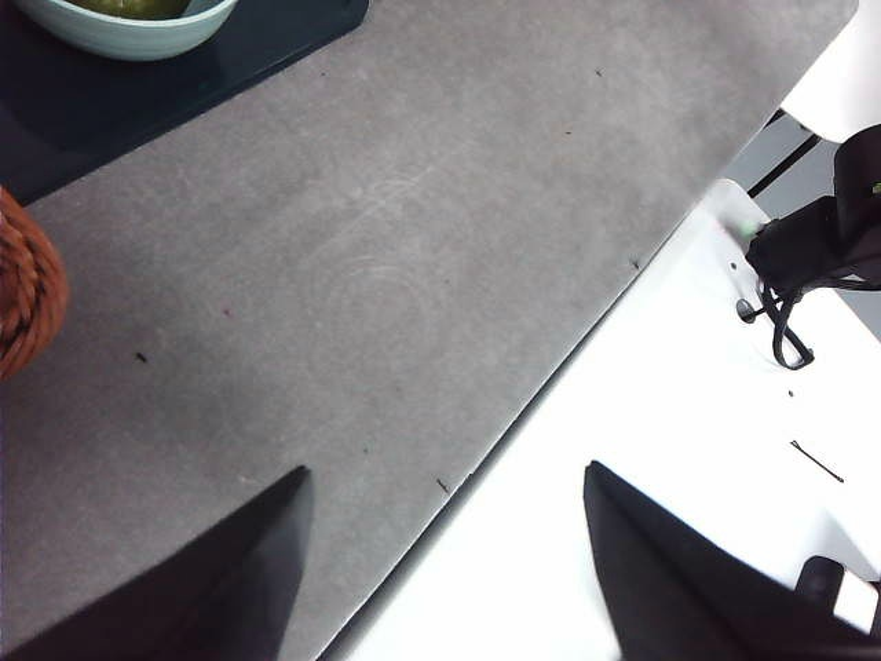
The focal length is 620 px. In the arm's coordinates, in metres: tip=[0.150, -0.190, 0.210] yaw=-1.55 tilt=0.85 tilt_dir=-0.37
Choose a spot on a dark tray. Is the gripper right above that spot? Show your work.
Dark tray: at (77, 109)
Spot straight below the gripper: (288, 553)
Error right in the picture ≈ -0.122 m
Error up in the picture ≈ 0.200 m
Picture right, in the arm's axes = (cos(yaw), sin(yaw)) = (cos(-1.55), sin(-1.55)) = (0.021, -1.000)
Picture up, in the arm's axes = (-sin(yaw), cos(yaw)) = (1.000, 0.021)
Move = error right × picture right + error up × picture up = -0.122 × (0.021, -1.000) + 0.200 × (1.000, 0.021) = (0.197, 0.126) m
New position = tip + move = (0.150, -0.190) + (0.197, 0.126) = (0.347, -0.064) m
Distance to move = √(0.197² + 0.126²) = 0.234 m
Lined up (within 0.02 m)? 0.234 ≥ 0.02, so no
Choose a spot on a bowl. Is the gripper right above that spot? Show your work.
Bowl: at (132, 40)
Spot straight below the gripper: (288, 553)
Error right in the picture ≈ -0.100 m
Error up in the picture ≈ 0.222 m
Picture right, in the arm's axes = (cos(yaw), sin(yaw)) = (cos(-1.55), sin(-1.55)) = (0.021, -1.000)
Picture up, in the arm's axes = (-sin(yaw), cos(yaw)) = (1.000, 0.021)
Move = error right × picture right + error up × picture up = -0.100 × (0.021, -1.000) + 0.222 × (1.000, 0.021) = (0.220, 0.105) m
New position = tip + move = (0.150, -0.190) + (0.220, 0.105) = (0.370, -0.085) m
Distance to move = √(0.220² + 0.105²) = 0.244 m
Lined up (within 0.02 m)? 0.244 ≥ 0.02, so no
